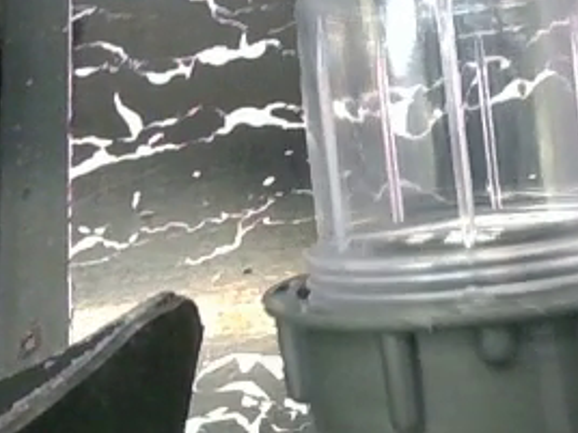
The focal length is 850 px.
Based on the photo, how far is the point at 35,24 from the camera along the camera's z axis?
1.326ft

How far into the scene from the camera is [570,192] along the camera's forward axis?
0.343 ft

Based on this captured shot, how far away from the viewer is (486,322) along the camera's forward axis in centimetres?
9.8

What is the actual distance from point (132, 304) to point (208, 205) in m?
0.049

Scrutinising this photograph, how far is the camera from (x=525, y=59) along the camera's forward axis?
0.104 metres

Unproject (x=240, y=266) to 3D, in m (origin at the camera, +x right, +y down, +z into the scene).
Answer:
(-0.018, 0.020, 0.345)

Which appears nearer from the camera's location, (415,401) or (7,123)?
(415,401)

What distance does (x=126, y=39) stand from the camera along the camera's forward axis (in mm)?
389

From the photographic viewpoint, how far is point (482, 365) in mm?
101

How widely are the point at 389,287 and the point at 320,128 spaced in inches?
1.06

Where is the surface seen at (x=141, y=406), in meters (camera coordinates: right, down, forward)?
(-0.022, 0.028, 0.131)

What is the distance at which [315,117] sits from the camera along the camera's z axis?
4.84 inches

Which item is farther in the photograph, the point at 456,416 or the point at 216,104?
the point at 216,104

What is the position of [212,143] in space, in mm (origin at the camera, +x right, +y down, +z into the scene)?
(-31, -31, 366)

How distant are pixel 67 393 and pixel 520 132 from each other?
67 mm

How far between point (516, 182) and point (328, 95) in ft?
0.097

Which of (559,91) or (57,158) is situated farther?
(57,158)

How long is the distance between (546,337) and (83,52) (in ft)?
1.069

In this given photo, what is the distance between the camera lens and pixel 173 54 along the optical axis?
38.4cm

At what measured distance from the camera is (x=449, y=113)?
0.107 meters
